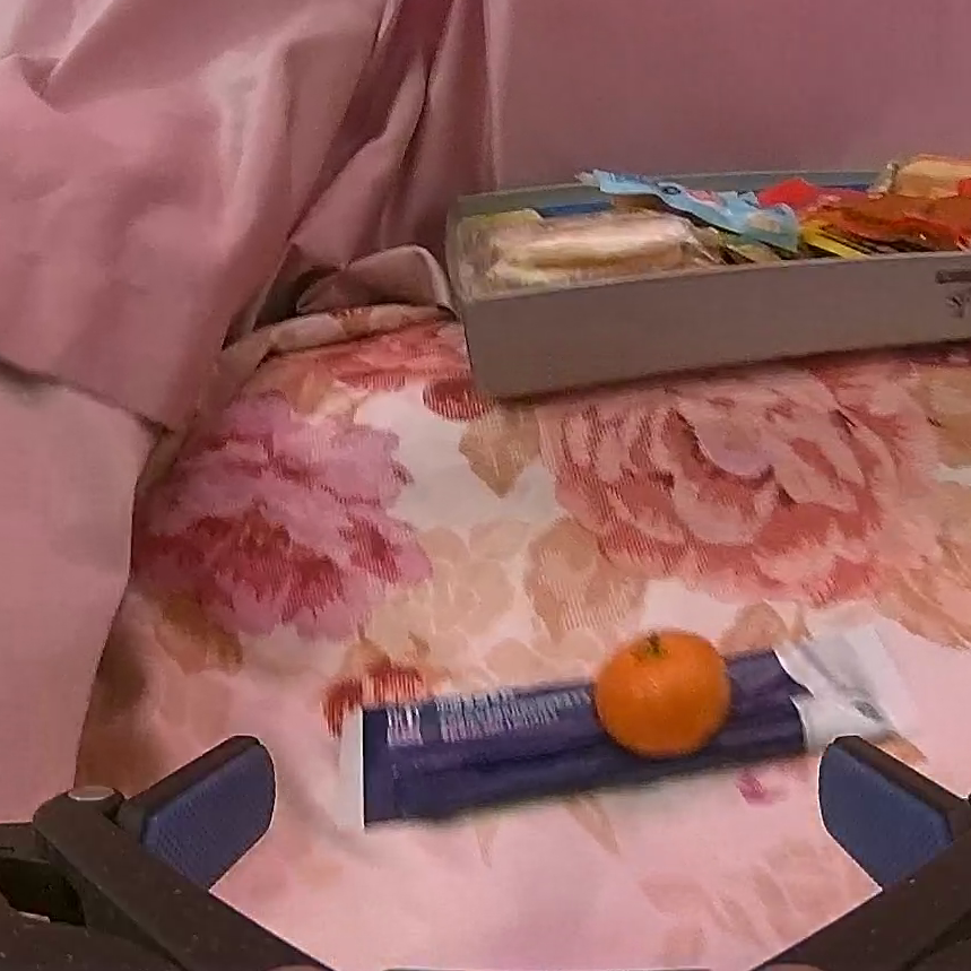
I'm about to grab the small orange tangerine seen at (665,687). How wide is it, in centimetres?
3.7 cm

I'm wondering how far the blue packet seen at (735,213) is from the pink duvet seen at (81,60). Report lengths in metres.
0.322 m

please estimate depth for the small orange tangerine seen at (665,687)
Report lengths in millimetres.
217 mm

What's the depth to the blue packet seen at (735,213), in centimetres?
32.2 cm

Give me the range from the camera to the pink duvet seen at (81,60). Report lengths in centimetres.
32.0 cm

